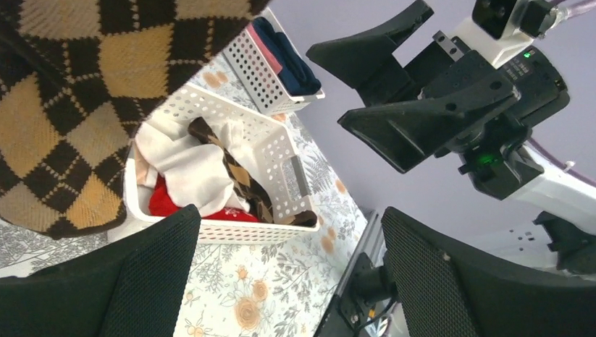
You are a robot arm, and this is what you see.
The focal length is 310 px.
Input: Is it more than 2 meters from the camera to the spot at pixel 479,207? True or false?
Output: False.
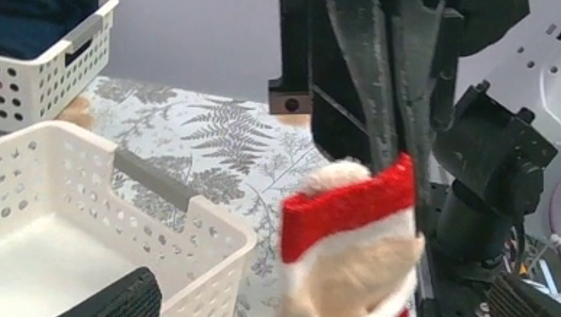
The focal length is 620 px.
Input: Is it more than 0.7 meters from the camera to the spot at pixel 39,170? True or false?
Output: False.
